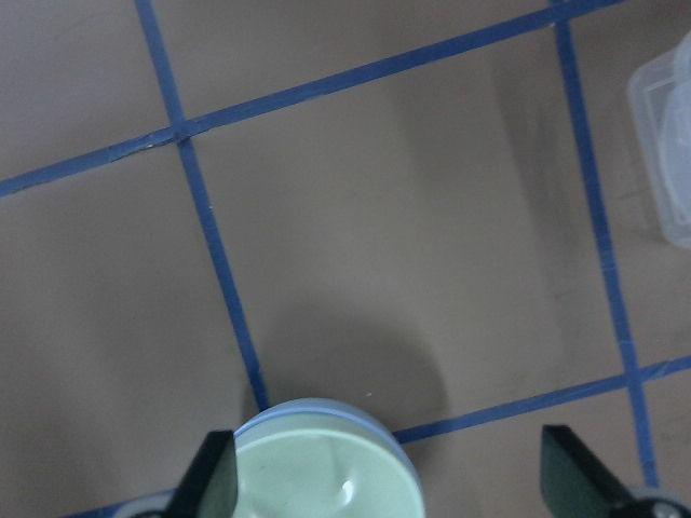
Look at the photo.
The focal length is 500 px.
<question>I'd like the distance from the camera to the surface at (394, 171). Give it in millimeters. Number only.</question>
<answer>322</answer>
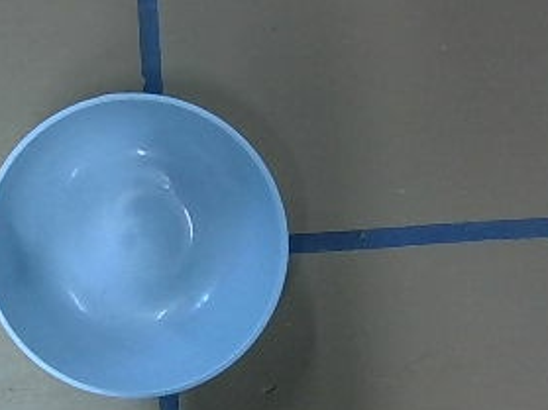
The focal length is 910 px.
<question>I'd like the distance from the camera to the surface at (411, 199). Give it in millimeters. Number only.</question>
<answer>470</answer>
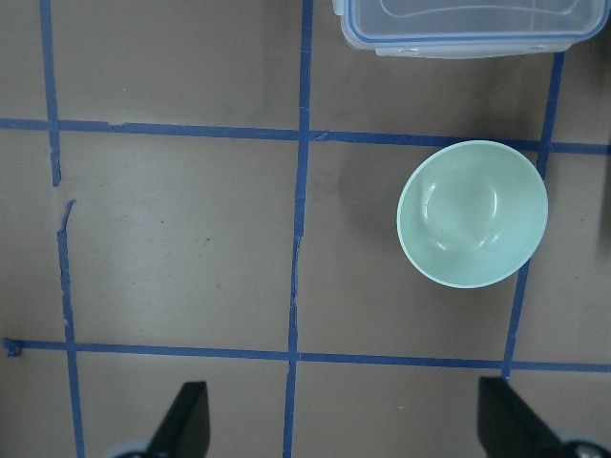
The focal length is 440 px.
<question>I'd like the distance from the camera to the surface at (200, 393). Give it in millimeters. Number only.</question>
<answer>137</answer>
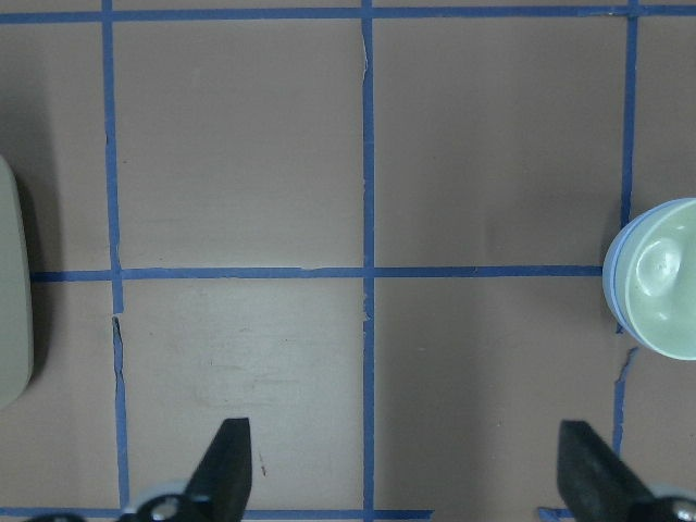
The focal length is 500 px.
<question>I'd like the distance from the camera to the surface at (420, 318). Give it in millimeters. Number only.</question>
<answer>484</answer>
